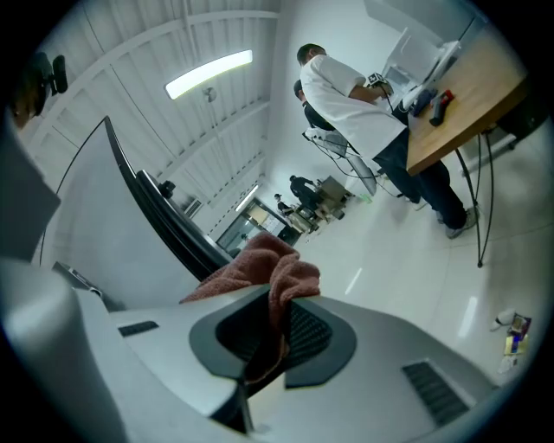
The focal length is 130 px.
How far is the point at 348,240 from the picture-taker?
5.674ft

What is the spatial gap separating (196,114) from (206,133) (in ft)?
1.316

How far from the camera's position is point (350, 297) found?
3.204ft

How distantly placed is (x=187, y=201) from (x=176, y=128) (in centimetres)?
160.6

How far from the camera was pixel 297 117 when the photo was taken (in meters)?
2.203

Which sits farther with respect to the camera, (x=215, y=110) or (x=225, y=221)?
(x=225, y=221)

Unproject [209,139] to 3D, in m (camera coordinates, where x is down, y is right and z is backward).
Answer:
(-1.333, -1.079, -1.826)

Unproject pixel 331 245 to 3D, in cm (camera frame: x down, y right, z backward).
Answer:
(42.7, 96.7, -211.1)

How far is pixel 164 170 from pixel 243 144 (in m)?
1.938

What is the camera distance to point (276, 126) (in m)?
2.733

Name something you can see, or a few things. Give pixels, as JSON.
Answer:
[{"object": "cloth", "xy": [260, 264]}]

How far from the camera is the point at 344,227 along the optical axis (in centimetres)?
214.7

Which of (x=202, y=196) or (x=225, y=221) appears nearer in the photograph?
(x=202, y=196)

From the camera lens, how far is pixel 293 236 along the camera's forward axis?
16.747ft

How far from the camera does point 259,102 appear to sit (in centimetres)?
214.3

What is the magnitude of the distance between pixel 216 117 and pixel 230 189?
2.017 meters

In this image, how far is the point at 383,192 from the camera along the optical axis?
1.552 meters

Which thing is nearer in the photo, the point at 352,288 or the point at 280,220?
the point at 352,288
